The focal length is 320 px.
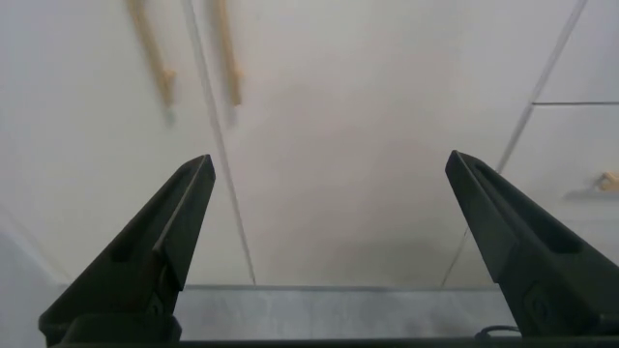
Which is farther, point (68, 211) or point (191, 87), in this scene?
point (68, 211)

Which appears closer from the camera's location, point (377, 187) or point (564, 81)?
point (564, 81)

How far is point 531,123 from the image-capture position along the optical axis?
393mm

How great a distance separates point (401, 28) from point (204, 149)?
286 millimetres

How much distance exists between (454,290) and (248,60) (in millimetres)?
757

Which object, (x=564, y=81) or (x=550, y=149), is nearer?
(x=564, y=81)

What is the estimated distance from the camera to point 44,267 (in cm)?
66.1

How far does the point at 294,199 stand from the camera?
1.640ft

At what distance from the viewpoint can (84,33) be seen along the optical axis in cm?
32.7

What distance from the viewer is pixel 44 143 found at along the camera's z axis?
0.435 m

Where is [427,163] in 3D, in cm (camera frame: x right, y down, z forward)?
(16.7, -1.8, 44.2)

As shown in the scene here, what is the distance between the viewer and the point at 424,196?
48.9 cm

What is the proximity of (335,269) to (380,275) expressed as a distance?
99 mm

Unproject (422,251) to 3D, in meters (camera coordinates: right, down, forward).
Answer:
(0.214, 0.142, 0.591)

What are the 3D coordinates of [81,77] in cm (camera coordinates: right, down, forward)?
(-26.3, -11.4, 36.3)

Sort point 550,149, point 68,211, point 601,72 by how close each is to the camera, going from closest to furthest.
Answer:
point 601,72, point 550,149, point 68,211

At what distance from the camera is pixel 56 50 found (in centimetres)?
34.2

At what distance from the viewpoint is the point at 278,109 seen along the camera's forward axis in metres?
0.387

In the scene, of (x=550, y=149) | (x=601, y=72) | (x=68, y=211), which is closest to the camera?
(x=601, y=72)

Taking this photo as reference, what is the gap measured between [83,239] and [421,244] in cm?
63.7

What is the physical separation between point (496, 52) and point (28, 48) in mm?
506

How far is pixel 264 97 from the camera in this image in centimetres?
37.4

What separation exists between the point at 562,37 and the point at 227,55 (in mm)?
348
